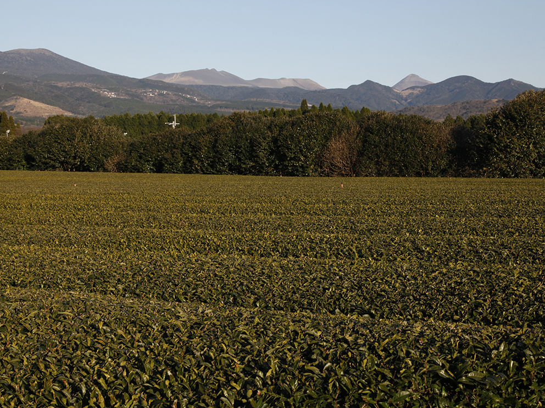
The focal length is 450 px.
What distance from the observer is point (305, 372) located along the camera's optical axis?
140 inches

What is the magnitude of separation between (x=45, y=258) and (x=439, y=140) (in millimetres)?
36588

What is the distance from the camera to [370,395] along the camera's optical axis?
3299 millimetres

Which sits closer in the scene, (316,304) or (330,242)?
(316,304)

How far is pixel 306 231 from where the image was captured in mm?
11317

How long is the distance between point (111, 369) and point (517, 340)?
3454 mm

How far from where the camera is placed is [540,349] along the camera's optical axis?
3.56 meters

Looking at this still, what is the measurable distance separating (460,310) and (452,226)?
6.23 m

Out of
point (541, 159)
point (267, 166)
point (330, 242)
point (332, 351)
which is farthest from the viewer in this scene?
point (267, 166)

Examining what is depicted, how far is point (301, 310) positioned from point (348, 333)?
1849 millimetres

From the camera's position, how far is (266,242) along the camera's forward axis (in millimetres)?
9761

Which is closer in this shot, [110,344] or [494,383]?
[494,383]

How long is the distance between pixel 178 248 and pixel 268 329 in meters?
5.46

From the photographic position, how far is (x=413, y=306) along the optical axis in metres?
5.77

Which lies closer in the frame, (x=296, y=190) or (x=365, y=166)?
(x=296, y=190)

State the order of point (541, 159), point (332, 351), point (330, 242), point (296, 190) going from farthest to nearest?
1. point (541, 159)
2. point (296, 190)
3. point (330, 242)
4. point (332, 351)

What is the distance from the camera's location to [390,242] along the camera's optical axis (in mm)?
9299

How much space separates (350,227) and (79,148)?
47.5m

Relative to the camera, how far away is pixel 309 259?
775cm

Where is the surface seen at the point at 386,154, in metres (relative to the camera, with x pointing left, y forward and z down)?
(-10.19, 40.01, -4.39)

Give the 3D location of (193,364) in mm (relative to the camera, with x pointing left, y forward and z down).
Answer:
(637, 3717, 1308)

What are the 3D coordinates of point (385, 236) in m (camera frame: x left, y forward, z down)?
(-2.53, 9.98, 0.71)

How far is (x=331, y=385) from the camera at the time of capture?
132 inches
